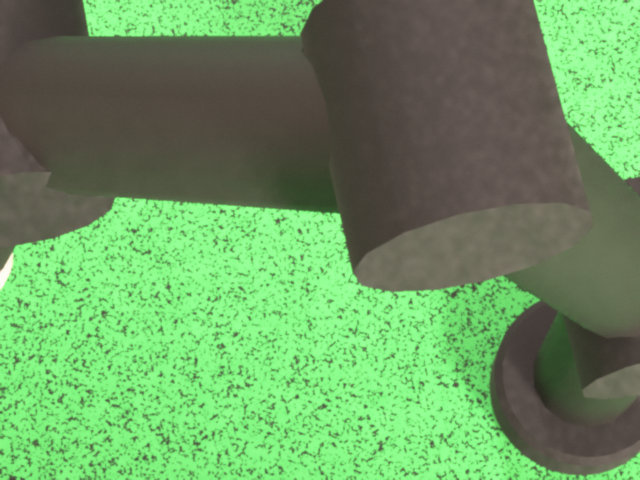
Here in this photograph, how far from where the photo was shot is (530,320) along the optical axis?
0.902 m

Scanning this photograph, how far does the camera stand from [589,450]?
879 mm

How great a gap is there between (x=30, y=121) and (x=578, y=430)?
41.2 cm

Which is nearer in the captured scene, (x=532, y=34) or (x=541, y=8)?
(x=532, y=34)

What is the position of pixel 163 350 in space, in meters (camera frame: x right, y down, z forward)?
(-0.087, 0.061, 0.932)

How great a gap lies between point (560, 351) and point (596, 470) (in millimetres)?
117

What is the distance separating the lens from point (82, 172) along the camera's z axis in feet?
1.875

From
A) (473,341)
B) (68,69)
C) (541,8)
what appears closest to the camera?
(68,69)

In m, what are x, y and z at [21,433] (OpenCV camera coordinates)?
(-0.163, 0.105, 0.917)

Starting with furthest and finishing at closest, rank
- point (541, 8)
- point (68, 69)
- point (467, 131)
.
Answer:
point (541, 8) > point (68, 69) > point (467, 131)

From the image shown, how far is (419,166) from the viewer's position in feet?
1.546

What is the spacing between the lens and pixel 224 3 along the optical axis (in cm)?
99.9

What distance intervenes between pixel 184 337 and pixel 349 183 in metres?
0.459

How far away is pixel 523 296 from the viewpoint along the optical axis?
3.092 feet

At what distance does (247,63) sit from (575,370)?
1.090 feet

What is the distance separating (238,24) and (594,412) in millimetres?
319

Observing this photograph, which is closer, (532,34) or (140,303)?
(532,34)

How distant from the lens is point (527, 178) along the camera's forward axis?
47.0cm

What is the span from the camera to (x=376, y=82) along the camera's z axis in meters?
0.482

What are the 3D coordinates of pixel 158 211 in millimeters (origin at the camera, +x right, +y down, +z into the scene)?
(-92, -16, 958)

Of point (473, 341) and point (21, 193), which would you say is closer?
point (21, 193)

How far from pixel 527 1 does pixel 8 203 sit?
0.681 feet

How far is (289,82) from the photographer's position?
51.3 cm
